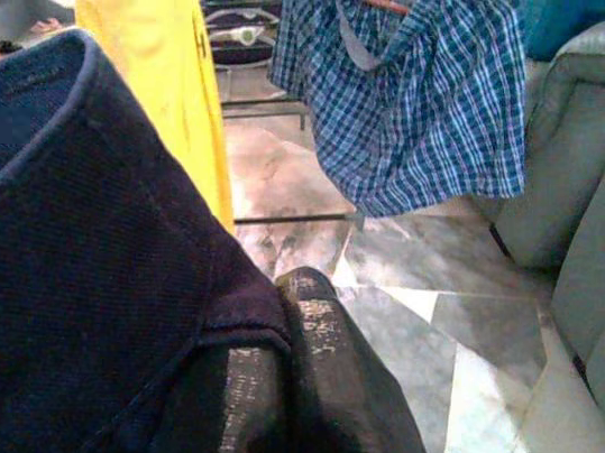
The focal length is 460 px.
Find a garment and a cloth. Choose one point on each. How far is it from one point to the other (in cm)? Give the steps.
Garment: pixel (419, 129), depth ~ 64.6 cm
Cloth: pixel (62, 268), depth ~ 6.0 cm
Offset in the image plane ~ 33.3 cm
Depth offset = 64.6 - 6.0 = 58.6 cm
Straight-line distance = sqrt(offset in the image plane**2 + depth offset**2) = sqrt(33.3**2 + 58.6**2) = 67.4 cm
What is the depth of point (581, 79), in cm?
82.0
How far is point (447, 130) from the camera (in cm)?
62.6
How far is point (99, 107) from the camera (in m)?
0.061
